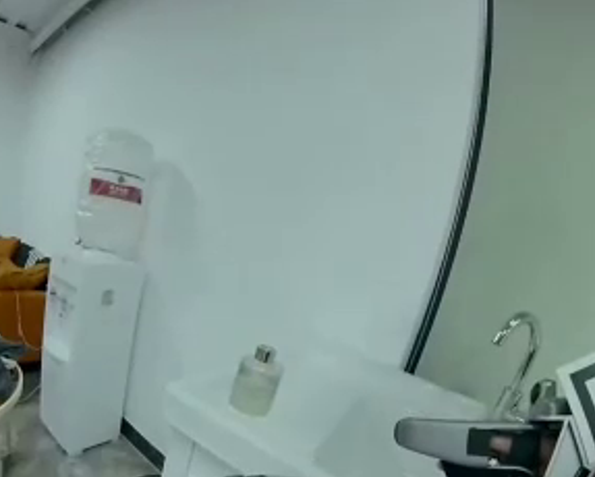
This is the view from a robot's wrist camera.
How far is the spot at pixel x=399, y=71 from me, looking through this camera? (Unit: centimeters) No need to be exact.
It's about 88 cm away.
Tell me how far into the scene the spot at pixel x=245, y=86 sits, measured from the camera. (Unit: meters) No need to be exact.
It's 1.13 m away.
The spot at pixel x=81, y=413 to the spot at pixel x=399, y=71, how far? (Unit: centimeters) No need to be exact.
About 162 cm.
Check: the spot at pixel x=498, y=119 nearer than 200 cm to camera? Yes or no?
Yes.
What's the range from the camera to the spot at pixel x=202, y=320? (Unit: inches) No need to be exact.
Approximately 40 in.
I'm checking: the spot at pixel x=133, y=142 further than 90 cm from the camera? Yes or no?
Yes.
